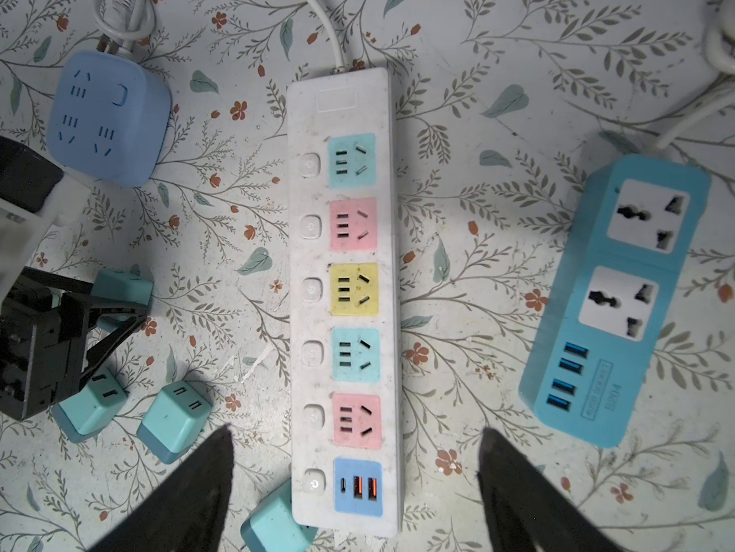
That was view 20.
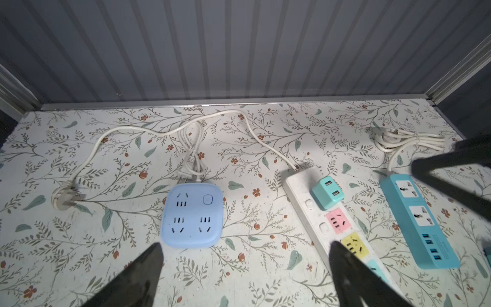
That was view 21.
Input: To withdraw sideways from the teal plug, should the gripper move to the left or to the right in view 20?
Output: right
